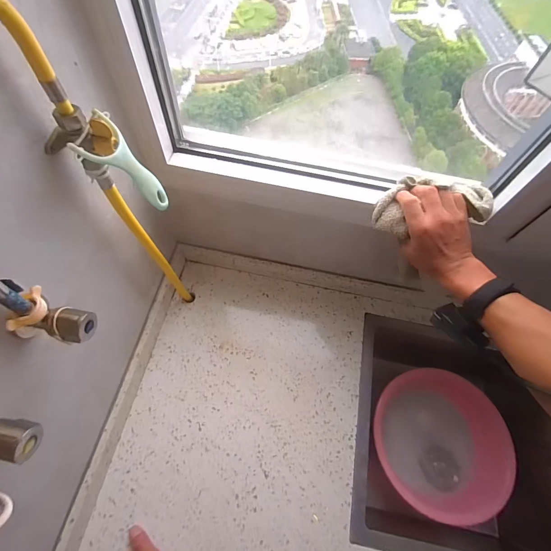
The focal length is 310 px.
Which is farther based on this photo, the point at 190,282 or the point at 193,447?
the point at 190,282

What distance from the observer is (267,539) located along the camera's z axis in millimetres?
523

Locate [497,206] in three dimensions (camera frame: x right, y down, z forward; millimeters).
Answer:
(336, -105, 476)

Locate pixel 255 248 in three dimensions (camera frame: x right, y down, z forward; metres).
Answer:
(-0.044, -0.060, 0.706)

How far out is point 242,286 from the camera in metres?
0.744

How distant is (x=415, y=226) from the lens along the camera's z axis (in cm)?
45.7

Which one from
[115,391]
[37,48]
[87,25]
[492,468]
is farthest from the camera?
[492,468]

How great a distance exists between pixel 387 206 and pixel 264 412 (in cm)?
44.6

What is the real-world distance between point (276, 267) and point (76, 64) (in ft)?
1.617

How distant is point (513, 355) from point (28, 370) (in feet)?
1.826

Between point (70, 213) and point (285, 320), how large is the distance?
1.533ft

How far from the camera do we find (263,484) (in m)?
0.560

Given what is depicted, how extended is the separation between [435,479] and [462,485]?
0.177 feet

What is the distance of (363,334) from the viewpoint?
709 millimetres

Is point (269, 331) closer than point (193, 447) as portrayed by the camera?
No

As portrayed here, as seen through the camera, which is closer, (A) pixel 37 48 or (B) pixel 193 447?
(A) pixel 37 48

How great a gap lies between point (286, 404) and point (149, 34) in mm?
633

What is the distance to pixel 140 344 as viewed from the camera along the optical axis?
616 mm

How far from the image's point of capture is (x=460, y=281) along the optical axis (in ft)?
1.415

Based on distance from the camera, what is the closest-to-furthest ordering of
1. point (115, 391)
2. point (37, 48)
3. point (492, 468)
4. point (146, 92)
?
point (37, 48) → point (146, 92) → point (115, 391) → point (492, 468)

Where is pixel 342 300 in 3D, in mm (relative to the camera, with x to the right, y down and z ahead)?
(160, 59, 748)

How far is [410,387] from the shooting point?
79.8cm

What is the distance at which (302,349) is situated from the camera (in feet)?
2.238
